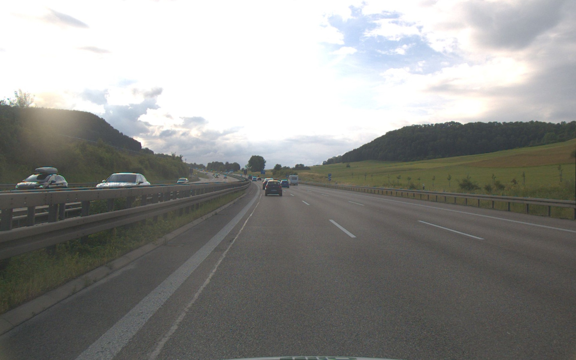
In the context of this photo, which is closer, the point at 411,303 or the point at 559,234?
the point at 411,303

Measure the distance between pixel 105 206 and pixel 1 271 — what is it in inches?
219

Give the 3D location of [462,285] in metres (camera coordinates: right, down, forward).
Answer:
(2.50, 1.52, 7.11)

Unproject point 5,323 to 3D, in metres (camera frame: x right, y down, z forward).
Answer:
(-2.83, 1.38, 4.79)

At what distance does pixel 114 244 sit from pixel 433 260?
6193mm

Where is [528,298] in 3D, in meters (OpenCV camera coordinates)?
(3.08, 1.51, 6.33)

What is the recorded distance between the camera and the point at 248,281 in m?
7.24

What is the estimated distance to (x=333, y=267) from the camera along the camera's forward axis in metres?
8.53

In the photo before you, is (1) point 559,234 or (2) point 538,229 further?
(2) point 538,229

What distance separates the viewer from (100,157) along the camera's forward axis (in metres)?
79.8

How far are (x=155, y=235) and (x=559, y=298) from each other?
27.9ft

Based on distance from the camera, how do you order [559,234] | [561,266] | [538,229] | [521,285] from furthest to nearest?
[538,229] > [559,234] > [561,266] > [521,285]

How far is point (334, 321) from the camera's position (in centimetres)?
525

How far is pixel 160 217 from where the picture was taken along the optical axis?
14776mm

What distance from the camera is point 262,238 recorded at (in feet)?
41.1

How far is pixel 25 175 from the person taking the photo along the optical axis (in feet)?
171

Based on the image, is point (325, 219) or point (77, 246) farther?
point (325, 219)

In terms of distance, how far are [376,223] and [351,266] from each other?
888cm

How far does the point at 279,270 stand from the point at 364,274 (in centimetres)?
141

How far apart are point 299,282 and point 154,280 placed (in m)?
2.15

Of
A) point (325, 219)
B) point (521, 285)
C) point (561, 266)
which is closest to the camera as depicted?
point (521, 285)

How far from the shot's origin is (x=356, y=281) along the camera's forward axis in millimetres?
7289

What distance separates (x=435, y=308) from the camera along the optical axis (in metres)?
5.82
